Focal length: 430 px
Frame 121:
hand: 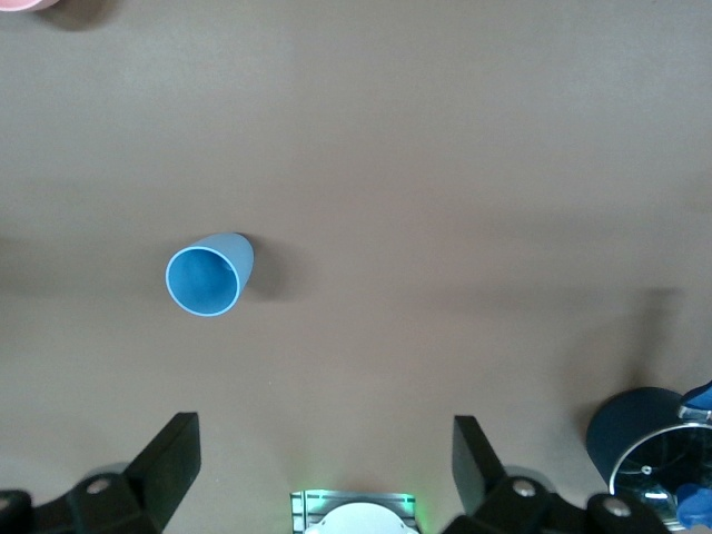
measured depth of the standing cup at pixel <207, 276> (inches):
20
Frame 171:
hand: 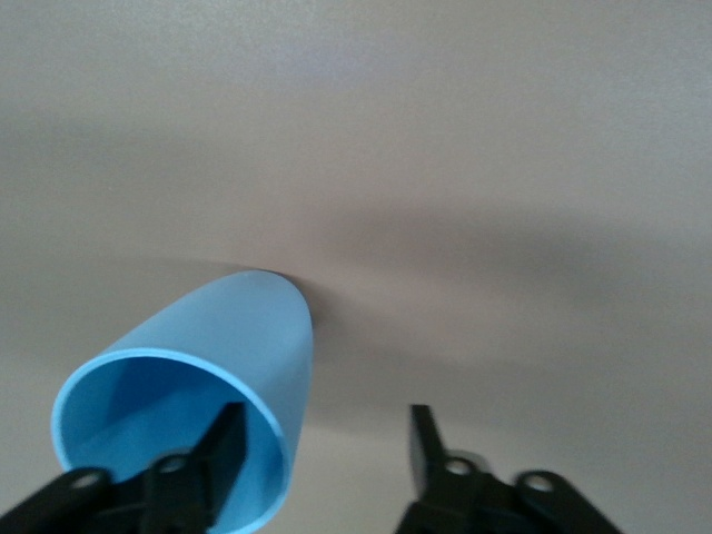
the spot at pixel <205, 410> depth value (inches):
8
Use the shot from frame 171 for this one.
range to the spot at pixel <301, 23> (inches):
7
